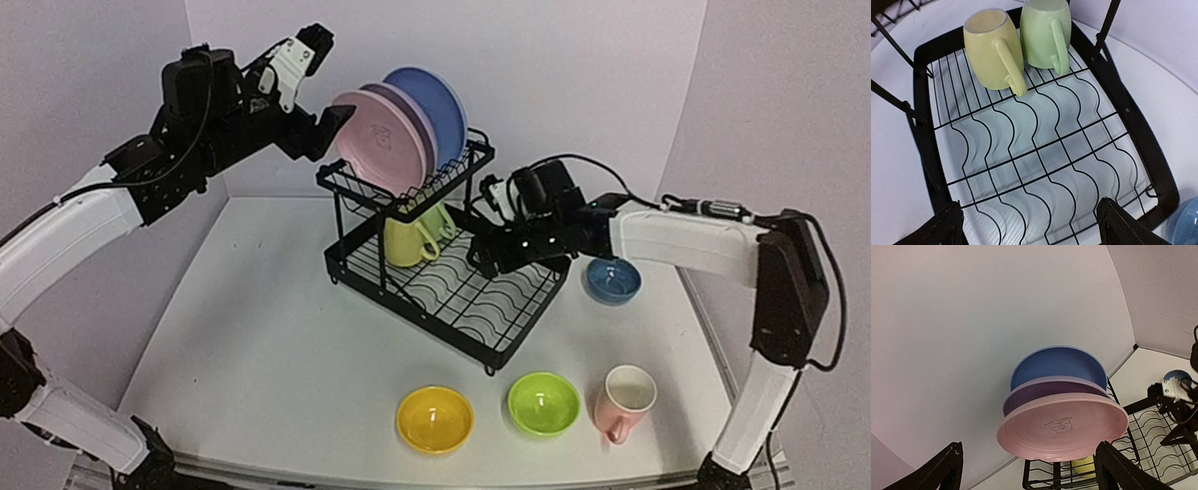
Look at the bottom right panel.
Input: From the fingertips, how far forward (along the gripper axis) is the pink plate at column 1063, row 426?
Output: 4.9 in
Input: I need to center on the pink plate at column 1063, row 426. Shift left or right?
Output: right
